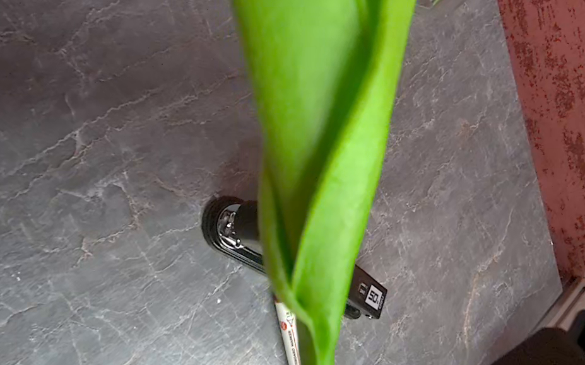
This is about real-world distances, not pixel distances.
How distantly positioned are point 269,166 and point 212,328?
23.8 centimetres

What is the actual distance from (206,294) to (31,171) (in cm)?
12.0

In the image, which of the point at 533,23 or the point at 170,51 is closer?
the point at 170,51

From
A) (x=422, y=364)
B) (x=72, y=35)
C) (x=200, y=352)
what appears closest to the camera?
(x=72, y=35)

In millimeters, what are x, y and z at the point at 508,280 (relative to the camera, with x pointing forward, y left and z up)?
(491, -261, -112)

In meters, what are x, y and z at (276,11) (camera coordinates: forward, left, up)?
(0.062, 0.002, 0.023)

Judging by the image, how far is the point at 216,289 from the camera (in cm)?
28.8

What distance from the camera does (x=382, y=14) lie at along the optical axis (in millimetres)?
64

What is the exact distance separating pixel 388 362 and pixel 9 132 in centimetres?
32.1

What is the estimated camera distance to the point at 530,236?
53.3cm

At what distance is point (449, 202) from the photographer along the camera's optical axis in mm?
443

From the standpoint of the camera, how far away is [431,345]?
1.324 feet

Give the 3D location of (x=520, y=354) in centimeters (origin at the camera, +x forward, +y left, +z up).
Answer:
(12.1, -6.8, -4.8)

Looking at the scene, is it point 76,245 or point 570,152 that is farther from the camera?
point 570,152

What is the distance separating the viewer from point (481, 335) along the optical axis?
17.80 inches

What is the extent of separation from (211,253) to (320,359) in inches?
8.73

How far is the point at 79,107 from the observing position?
0.255m

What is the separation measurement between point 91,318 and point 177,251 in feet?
0.193

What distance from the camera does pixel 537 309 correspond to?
526mm

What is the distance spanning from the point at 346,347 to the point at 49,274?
0.727 feet

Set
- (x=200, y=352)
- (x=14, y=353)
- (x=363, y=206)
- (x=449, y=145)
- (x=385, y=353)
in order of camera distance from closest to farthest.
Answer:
(x=363, y=206), (x=14, y=353), (x=200, y=352), (x=385, y=353), (x=449, y=145)

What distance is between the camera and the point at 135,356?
256mm

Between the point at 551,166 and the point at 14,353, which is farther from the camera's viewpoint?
the point at 551,166
